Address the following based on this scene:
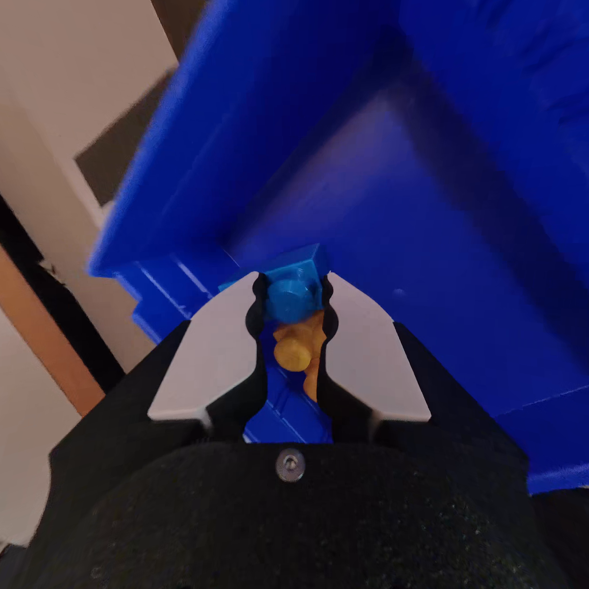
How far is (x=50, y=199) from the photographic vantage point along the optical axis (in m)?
0.265

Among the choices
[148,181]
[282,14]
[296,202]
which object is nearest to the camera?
[282,14]

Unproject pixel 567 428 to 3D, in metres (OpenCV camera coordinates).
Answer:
(0.183, 0.090, 0.166)

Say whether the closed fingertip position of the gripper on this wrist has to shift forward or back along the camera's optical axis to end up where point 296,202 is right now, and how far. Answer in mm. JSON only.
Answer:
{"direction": "forward", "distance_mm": 47}

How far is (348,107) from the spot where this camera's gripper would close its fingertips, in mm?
118

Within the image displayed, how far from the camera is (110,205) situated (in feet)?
0.804

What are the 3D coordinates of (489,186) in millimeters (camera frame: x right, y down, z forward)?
(120, -66, 152)

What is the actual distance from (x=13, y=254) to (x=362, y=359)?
433mm

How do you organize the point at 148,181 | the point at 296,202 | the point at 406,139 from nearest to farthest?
the point at 148,181, the point at 406,139, the point at 296,202

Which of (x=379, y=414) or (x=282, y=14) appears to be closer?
(x=379, y=414)

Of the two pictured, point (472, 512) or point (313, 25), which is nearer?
point (472, 512)

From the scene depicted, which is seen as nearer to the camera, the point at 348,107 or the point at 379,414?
the point at 379,414

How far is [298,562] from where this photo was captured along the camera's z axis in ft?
0.124

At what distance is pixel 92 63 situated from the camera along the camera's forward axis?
198mm

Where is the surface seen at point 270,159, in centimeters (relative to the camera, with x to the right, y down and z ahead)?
(-1.6, -9.2, 16.8)

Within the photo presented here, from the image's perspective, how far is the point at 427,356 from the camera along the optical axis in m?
0.079

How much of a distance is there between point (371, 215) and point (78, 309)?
1.275 feet

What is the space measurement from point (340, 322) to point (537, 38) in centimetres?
11.8

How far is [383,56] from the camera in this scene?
14.5 centimetres

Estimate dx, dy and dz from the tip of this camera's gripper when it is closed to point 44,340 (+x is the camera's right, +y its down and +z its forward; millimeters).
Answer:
(-280, 61, 134)

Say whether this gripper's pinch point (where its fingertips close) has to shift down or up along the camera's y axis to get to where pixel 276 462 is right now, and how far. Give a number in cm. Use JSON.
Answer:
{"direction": "down", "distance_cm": 4.3}

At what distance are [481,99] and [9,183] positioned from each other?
0.436 m

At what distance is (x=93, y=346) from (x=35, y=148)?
23.2cm

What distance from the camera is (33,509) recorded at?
1.619 feet

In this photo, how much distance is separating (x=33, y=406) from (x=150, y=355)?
0.398 meters

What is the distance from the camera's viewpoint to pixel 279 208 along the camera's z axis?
0.642 ft

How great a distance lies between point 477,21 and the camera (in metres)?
0.097
